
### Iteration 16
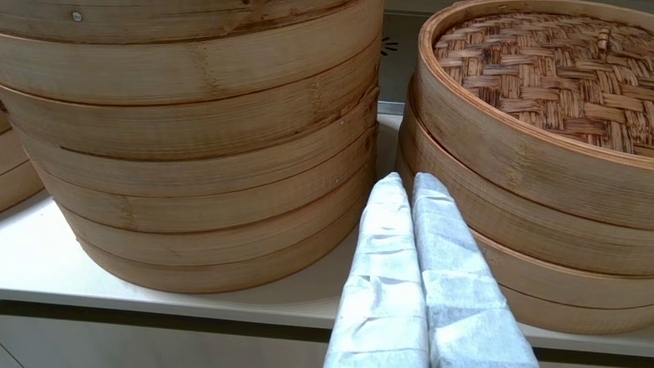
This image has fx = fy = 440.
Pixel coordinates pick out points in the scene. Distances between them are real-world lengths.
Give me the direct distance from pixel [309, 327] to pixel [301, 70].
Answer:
19.4 cm
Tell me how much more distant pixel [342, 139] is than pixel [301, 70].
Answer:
5.1 cm
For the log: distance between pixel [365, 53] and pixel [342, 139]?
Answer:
5.4 cm

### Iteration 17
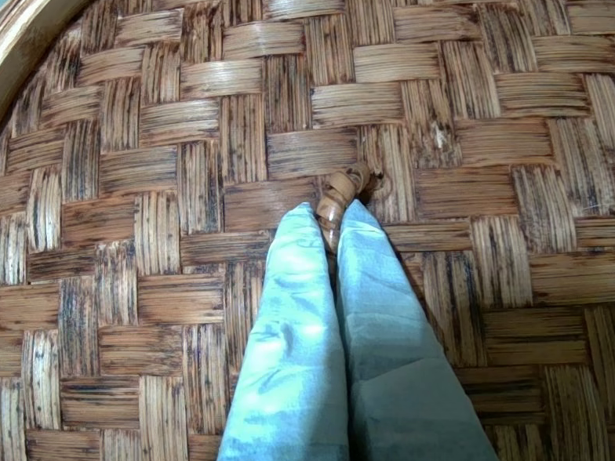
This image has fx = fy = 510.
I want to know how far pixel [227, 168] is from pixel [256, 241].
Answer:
2.7 cm
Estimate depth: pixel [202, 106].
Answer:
16.9 cm
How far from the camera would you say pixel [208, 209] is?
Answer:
16.2 cm
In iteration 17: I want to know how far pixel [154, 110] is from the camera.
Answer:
17.0 cm
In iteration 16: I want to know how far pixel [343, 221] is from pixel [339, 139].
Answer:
8.1 cm
